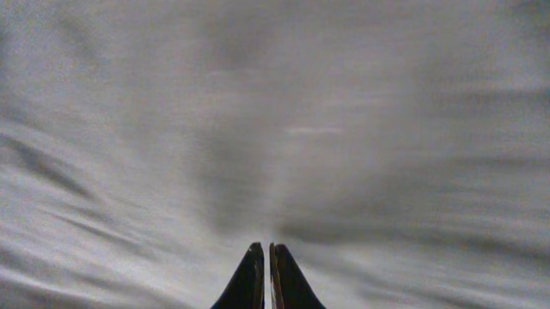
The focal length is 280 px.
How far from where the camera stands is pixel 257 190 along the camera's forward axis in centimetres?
9.6

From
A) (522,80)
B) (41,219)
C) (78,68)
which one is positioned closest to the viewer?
(522,80)

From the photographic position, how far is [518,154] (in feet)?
0.230

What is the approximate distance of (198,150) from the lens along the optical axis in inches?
3.61

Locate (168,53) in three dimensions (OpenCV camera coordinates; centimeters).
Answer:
(-2.8, -2.7, 7.5)

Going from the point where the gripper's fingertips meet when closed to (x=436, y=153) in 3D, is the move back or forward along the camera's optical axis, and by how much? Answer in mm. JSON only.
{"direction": "back", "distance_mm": 20}

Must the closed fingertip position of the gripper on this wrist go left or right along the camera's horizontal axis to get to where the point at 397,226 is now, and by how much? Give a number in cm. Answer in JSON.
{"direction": "right", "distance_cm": 4.1}

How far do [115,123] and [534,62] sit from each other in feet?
0.372

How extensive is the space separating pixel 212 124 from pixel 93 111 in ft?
0.139

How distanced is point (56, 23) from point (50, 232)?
117mm

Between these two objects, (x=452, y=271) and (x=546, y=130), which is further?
(x=452, y=271)

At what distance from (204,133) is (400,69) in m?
0.057

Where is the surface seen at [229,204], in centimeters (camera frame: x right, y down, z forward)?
(-1.6, 1.9, 10.3)

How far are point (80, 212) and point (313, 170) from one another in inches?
4.39

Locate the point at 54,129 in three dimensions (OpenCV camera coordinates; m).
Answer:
(-0.079, -0.009, 0.100)

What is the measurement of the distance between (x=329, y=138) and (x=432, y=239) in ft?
0.168

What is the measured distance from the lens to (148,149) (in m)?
0.096

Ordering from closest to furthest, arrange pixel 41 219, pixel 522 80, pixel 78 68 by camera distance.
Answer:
1. pixel 522 80
2. pixel 78 68
3. pixel 41 219

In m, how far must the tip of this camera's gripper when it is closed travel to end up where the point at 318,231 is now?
0.019

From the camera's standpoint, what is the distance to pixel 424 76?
0.065 meters

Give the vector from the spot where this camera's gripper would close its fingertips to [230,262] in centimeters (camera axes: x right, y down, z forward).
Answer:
(-1.8, 1.3, 2.8)

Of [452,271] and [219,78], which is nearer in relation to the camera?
[219,78]

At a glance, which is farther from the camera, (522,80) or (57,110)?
(57,110)

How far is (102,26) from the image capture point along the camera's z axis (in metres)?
0.074

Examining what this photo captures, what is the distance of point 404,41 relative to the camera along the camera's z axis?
0.201ft

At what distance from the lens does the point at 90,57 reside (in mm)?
80

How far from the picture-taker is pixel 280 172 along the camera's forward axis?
0.293 ft
